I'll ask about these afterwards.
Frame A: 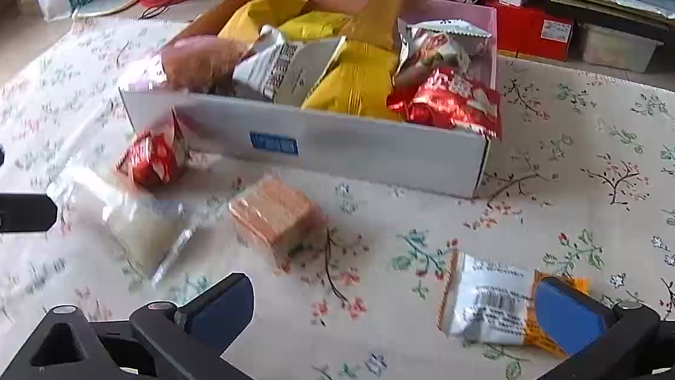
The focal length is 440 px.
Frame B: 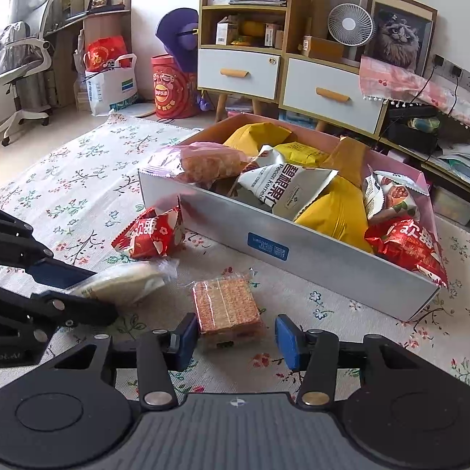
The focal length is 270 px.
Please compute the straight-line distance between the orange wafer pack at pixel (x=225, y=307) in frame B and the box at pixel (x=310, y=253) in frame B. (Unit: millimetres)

Straight line: 73 mm.

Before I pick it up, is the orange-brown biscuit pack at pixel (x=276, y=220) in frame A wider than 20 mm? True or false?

true

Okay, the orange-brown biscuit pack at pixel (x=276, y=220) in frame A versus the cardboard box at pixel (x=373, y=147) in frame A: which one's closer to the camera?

The orange-brown biscuit pack is closer.

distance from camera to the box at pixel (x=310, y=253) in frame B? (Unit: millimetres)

It's roughly 178 mm from the lens.

